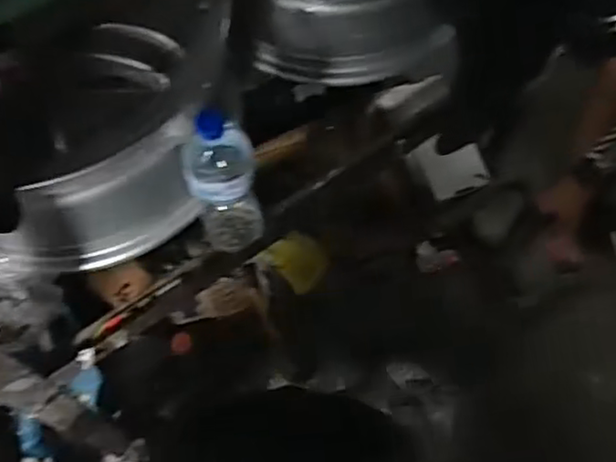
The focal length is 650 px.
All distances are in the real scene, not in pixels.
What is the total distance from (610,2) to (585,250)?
93.5 centimetres

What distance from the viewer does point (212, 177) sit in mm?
730

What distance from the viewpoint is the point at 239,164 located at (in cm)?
74.2

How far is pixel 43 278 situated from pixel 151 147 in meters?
0.231

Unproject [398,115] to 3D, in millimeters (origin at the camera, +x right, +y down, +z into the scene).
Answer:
(158, -202, 1124)

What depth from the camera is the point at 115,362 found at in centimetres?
126.8

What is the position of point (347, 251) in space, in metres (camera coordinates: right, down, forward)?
(0.076, 0.039, 1.241)

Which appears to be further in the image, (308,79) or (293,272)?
(293,272)

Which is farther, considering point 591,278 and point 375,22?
point 591,278

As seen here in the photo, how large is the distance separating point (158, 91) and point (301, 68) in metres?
0.288

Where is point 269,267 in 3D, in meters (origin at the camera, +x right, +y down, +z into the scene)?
(-0.069, 0.065, 1.174)

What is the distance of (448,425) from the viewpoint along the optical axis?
4.412 ft

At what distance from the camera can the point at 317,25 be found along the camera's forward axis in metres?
0.889

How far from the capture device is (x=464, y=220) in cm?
157.4

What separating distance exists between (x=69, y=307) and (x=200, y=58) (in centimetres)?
71.6

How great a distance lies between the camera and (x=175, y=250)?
121.2 centimetres

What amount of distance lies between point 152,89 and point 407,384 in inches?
38.52

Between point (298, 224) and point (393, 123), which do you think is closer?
point (298, 224)

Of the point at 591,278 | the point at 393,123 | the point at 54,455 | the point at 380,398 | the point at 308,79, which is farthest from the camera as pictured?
the point at 591,278

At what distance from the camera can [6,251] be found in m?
0.811

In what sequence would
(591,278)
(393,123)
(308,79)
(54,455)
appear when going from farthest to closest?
(591,278) > (54,455) > (393,123) > (308,79)

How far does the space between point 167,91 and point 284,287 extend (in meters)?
0.501

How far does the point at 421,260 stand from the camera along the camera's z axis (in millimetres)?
1536
